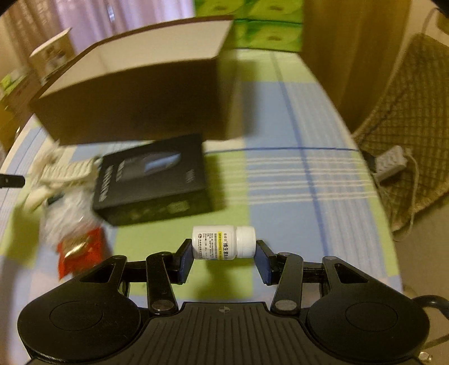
For grasp planning, which is the physically smaller object: the small white pill bottle or the black product box at x=158, y=180?
Options: the black product box | the small white pill bottle
Answer: the small white pill bottle
Is the red packet to the right of the small white pill bottle or to the left of it, in the image?
Options: left | right
Answer: left
Down or up in the picture: which way must the black product box at x=158, y=180 go to end up at the small white pill bottle?
Options: up | down
Answer: down
in this photo, which way does the red packet have to slide to end up at the black product box at x=158, y=180: right or left?
Options: right | left
Answer: right
Ignoring horizontal offset, is the red packet down or up from the black product box at x=158, y=180 in the frame?
Options: up | down
Answer: down
Using the small white pill bottle as the baseline, is the black product box at x=158, y=180 farther from the camera or closer to it?
Options: closer | farther
Answer: farther
